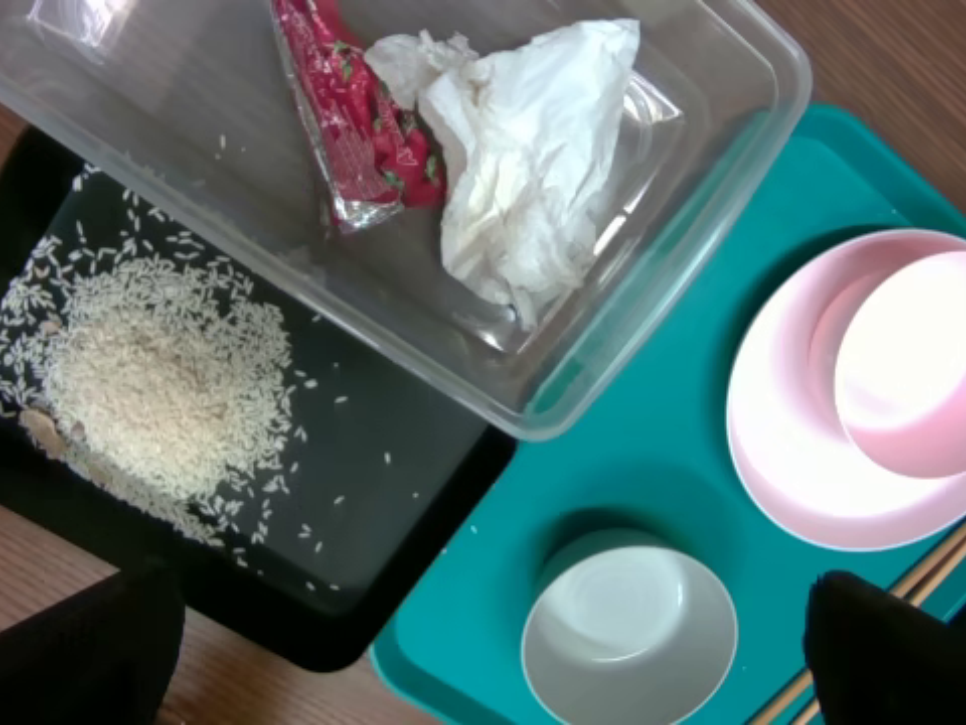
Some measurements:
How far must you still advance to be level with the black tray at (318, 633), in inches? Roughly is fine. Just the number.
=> 8
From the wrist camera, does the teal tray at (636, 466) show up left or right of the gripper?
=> right
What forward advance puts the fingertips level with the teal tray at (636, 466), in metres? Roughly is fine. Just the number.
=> 0.25
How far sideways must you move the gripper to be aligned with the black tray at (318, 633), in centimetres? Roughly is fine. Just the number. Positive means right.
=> -11
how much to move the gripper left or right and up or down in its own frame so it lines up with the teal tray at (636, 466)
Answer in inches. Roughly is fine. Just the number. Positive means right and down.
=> 3, 6
